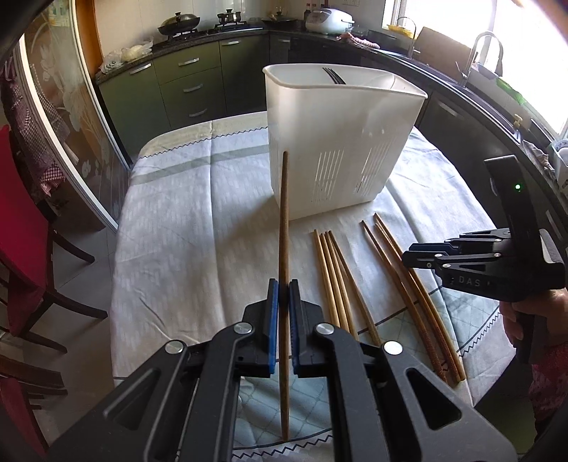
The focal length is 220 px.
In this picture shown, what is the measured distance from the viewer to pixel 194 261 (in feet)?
0.72

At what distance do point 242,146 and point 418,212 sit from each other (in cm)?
28.4

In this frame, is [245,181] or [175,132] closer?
[245,181]

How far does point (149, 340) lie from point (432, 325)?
29.6cm

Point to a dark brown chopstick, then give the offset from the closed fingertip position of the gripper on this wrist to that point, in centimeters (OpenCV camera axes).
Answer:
[284, 220], offset (0.2, -4.2, 0.6)

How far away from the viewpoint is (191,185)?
28.0cm

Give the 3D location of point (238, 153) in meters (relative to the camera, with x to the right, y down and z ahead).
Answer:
(-0.068, -0.122, 0.317)

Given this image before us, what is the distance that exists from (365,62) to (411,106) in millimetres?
954

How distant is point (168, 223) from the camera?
246 millimetres

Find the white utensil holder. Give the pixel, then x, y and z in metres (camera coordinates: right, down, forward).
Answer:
(340,141), at (0.048, -0.075, 0.165)

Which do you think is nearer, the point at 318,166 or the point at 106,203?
the point at 318,166

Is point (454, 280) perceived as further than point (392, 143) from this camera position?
No

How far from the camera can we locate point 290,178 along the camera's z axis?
18.9 cm

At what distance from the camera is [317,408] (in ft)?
0.48

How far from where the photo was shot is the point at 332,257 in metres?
0.23

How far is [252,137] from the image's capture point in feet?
1.12

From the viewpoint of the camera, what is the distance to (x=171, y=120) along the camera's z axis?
4.366ft

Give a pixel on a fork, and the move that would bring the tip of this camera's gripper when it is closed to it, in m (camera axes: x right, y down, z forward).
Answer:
(332,75), offset (0.046, -0.180, 0.029)

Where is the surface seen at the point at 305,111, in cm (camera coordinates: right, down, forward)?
(1.6, -8.2, 13.2)

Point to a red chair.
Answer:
(21, 231)

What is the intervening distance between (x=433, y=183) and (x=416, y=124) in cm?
64.7
